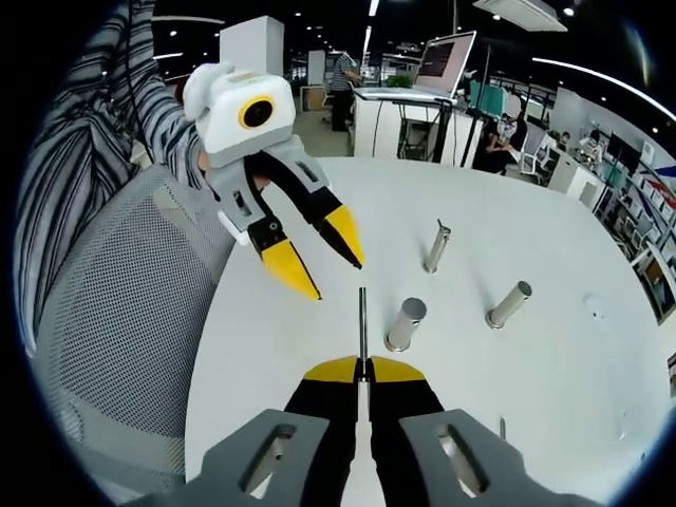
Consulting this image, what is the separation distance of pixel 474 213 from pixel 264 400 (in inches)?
16.72

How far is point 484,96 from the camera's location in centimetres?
114.3

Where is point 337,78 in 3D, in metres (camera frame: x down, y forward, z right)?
(-2.889, 2.734, -0.231)

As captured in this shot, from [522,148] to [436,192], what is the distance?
7.219ft

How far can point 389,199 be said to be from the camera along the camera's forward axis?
0.377m

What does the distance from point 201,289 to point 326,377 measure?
0.238 meters

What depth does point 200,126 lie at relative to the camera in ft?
0.390

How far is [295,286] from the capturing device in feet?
0.471

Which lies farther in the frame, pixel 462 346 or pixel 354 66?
pixel 354 66

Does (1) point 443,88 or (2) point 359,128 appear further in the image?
(2) point 359,128

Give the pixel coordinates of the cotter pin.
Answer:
(362, 325)

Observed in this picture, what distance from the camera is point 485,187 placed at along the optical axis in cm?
45.6

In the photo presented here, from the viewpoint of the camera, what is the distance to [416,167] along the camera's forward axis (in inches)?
19.22

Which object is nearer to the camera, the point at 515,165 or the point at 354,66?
the point at 515,165

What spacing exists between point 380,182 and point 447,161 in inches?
71.55

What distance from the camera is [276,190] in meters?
0.390

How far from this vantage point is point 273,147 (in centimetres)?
16.5

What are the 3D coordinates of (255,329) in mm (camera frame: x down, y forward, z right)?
(72, 204, -98)
